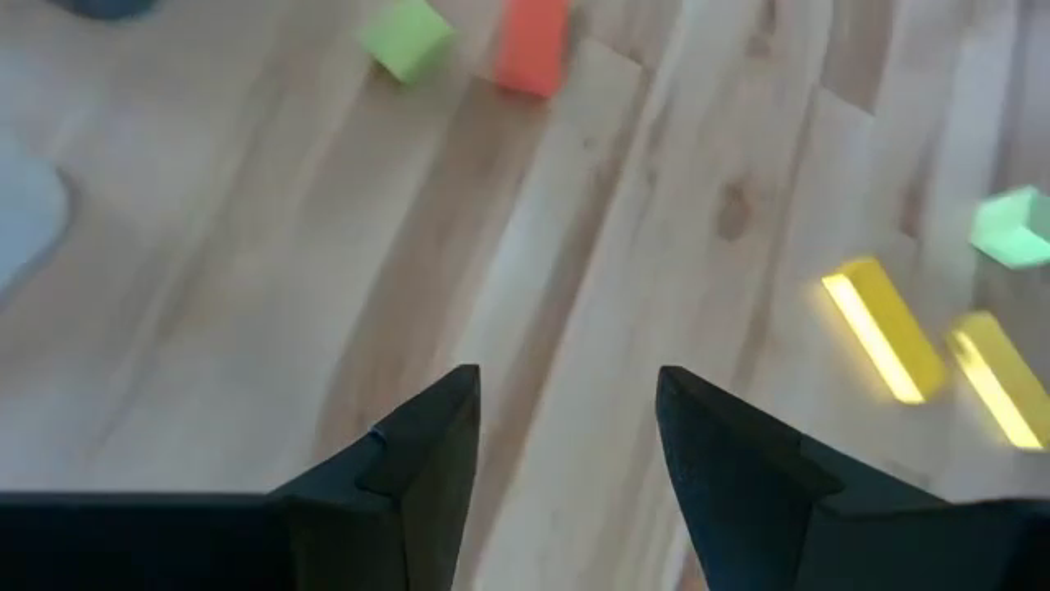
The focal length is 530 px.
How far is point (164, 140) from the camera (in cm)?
22.6
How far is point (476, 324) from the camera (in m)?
0.24
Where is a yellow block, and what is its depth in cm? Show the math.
Pixel: (862, 289)
Edge pixels: (846, 265), (928, 394)
Span in pixels = sqrt((928 - 846)^2 + (394 - 265)^2) = 153 px
Physical span ≈ 7.8 cm
Distance = focal length * physical span / span in pixels = 530 * 7.8 / 153 = 27.0 cm
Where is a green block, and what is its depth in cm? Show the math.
Pixel: (1011, 222)
Edge pixels: (1010, 191), (1010, 268)
Span in pixels = 268 - 191 = 77 px
Physical span ≈ 4.5 cm
Distance = focal length * physical span / span in pixels = 530 * 4.5 / 77 = 31.0 cm
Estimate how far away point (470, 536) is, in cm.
22.6
